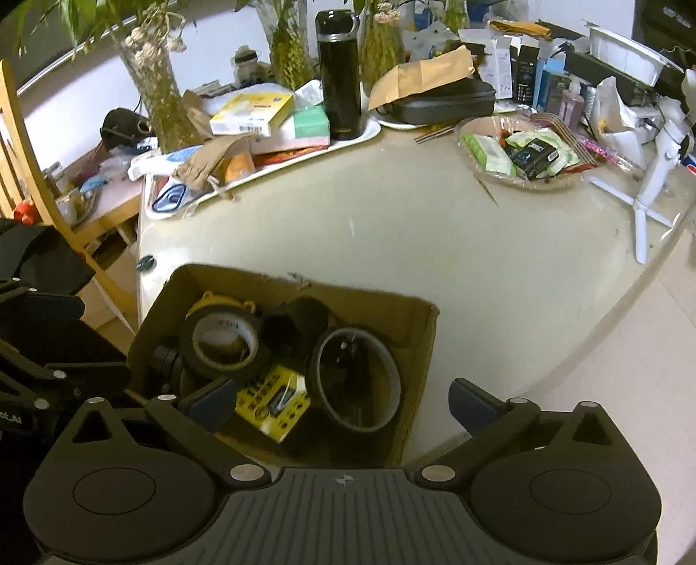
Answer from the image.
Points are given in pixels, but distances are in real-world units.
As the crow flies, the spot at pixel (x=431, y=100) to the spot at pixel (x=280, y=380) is 51 centimeters.
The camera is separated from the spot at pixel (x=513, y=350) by 29 centimeters.
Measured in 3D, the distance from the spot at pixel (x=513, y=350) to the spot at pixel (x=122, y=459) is 32 centimeters.
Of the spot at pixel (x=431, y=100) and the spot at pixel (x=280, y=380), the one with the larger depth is the spot at pixel (x=431, y=100).
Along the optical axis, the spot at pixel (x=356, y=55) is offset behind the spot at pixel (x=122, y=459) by 36 centimeters.
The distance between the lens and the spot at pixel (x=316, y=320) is 24 centimeters.
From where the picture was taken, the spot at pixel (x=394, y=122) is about 53 centimeters away.
